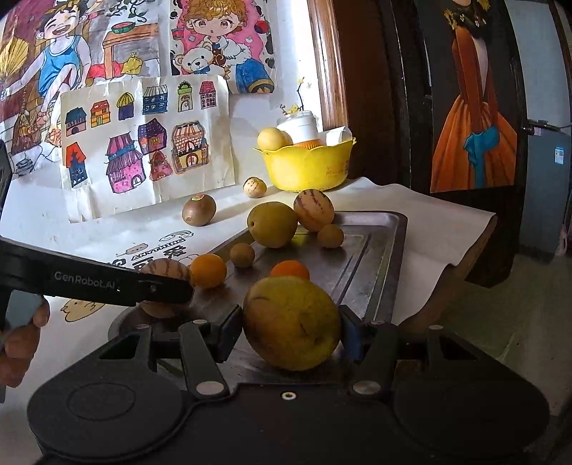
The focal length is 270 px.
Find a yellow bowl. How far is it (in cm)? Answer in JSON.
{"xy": [295, 168], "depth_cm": 49.1}
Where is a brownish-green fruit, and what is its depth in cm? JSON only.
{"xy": [272, 223], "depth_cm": 29.4}
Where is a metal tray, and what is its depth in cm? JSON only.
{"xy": [358, 273], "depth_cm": 24.1}
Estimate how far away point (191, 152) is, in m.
0.508
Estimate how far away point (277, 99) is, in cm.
59.6
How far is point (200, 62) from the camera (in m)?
0.455
